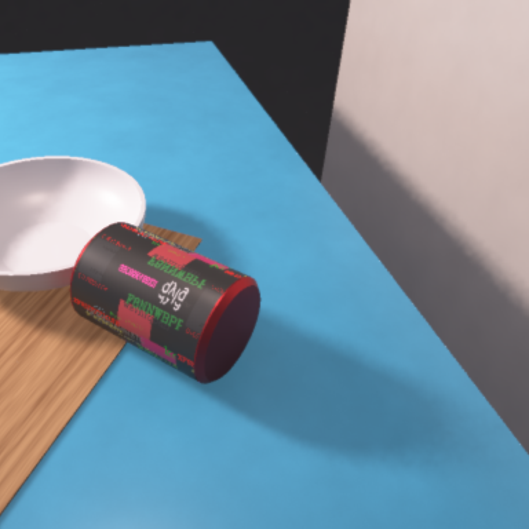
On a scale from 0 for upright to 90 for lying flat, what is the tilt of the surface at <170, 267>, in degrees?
Around 81 degrees
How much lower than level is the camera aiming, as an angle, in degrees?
Around 39 degrees
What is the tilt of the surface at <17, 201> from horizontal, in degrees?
Around 32 degrees
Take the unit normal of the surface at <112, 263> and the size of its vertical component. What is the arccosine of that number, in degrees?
Around 32 degrees
